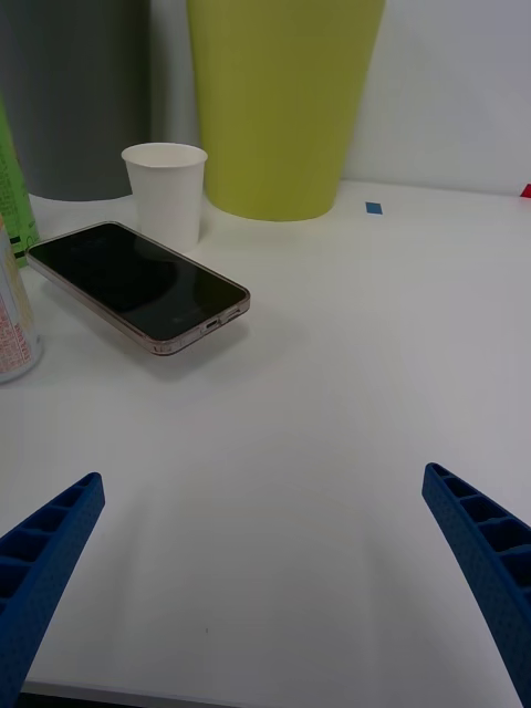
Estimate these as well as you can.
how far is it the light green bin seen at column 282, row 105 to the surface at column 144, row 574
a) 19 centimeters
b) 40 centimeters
b)
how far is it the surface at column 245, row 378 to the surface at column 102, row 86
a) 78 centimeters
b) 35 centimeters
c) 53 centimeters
b)
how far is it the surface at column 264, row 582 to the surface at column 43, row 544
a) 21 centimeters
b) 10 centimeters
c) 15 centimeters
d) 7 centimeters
b)
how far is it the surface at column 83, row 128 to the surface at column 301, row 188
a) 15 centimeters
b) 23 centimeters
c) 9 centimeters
b)
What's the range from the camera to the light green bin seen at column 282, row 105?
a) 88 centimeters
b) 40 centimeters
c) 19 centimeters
b)
